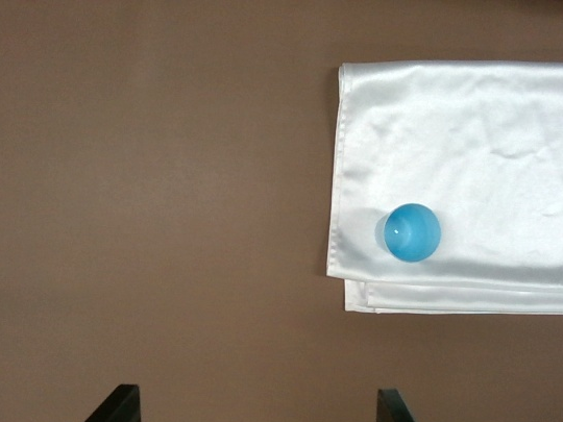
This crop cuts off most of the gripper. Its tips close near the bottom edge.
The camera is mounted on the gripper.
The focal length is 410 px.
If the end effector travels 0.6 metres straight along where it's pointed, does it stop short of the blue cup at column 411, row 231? No.
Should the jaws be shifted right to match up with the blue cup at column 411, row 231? Yes.
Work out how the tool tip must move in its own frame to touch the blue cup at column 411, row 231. Right: 0.175 metres, then up: 0.060 metres, then forward: 0.372 metres.
